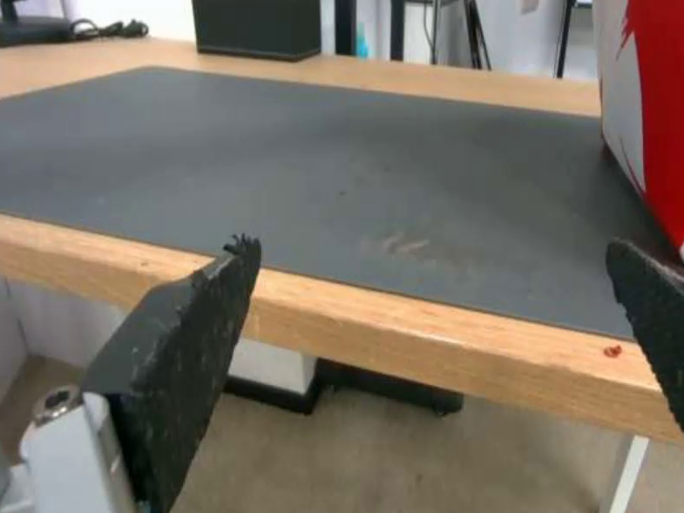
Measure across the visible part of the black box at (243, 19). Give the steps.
Real size ≈ 22.6 cm
Edges: (193, 17), (319, 24)
Size in pixels = √((319 − 193)² + (24 − 17)²) = 126 px
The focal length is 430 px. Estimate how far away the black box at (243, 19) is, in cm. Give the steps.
Distance = focal length × real size ÷ size in pixels = 430 × 22.6 ÷ 126 = 77.1 cm
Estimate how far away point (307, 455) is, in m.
1.116
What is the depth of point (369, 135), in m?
0.443
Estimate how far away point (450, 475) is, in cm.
108.9
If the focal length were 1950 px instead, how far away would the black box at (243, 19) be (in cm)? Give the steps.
Distance = focal length × real size ÷ size in pixels = 1950 × 22.6 ÷ 126 = 349.8 cm
